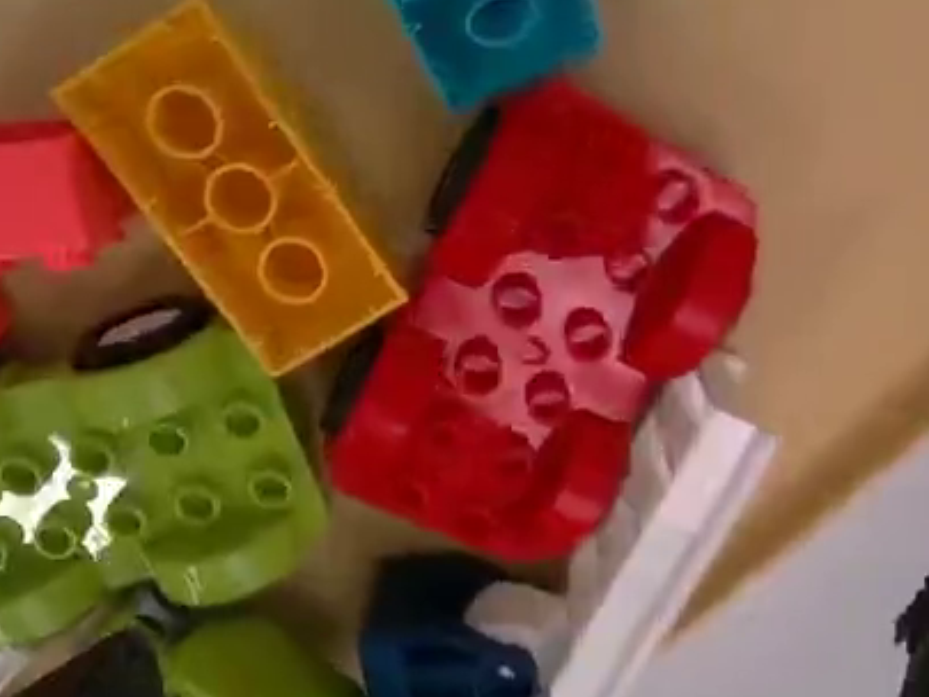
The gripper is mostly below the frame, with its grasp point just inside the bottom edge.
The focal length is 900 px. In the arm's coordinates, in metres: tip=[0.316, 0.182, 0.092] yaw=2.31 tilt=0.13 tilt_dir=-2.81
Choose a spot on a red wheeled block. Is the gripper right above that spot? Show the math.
Red wheeled block: pixel (524, 340)
Going straight down, the gripper lands at: (510, 374)
Offset right in the picture ≈ 0.002 m
Offset up in the picture ≈ 0.007 m
Picture right, in the arm's axes = (cos(yaw), sin(yaw)) = (cos(2.31), sin(2.31)) = (-0.674, 0.739)
Picture up, in the arm's axes = (-sin(yaw), cos(yaw)) = (-0.739, -0.674)
Move = offset right × picture right + offset up × picture up = 0.002 × (-0.674, 0.739) + 0.007 × (-0.739, -0.674) = (-0.007, -0.003) m
Goal = tip + move = (0.316, 0.182) + (-0.007, -0.003) = (0.309, 0.179) m
Length of the move = √((-0.007)² + (-0.003)²) = 0.008 m
Lined up (within 0.02 m)? 0.008 < 0.02, so yes
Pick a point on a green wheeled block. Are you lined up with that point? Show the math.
Green wheeled block: pixel (79, 480)
Going straight down, the gripper lands at: (510, 374)
Offset right in the picture ≈ -0.090 m
Offset up in the picture ≈ -0.022 m
Picture right, in the arm's axes = (cos(yaw), sin(yaw)) = (cos(2.31), sin(2.31)) = (-0.674, 0.739)
Picture up, in the arm's axes = (-sin(yaw), cos(yaw)) = (-0.739, -0.674)
Move = offset right × picture right + offset up × picture up = -0.090 × (-0.674, 0.739) + (-0.022) × (-0.739, -0.674) = (0.077, -0.052) m
Goal = tip + move = (0.316, 0.182) + (0.077, -0.052) = (0.393, 0.130) m
Length of the move = √(0.077² + (-0.052)²) = 0.093 m
Lined up (within 0.02 m)? 0.093 ≥ 0.02, so no
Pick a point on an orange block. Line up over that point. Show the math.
Orange block: pixel (237, 191)
Going straight down, the gripper lands at: (510, 374)
Offset right in the picture ≈ -0.051 m
Offset up in the picture ≈ 0.037 m
Picture right, in the arm's axes = (cos(yaw), sin(yaw)) = (cos(2.31), sin(2.31)) = (-0.674, 0.739)
Picture up, in the arm's axes = (-sin(yaw), cos(yaw)) = (-0.739, -0.674)
Move = offset right × picture right + offset up × picture up = -0.051 × (-0.674, 0.739) + 0.037 × (-0.739, -0.674) = (0.007, -0.063) m
Goal = tip + move = (0.316, 0.182) + (0.007, -0.063) = (0.323, 0.119) m
Length of the move = √(0.007² + (-0.063)²) = 0.063 m
Lined up before the move (within 0.02 m)? 0.063 ≥ 0.02, so no
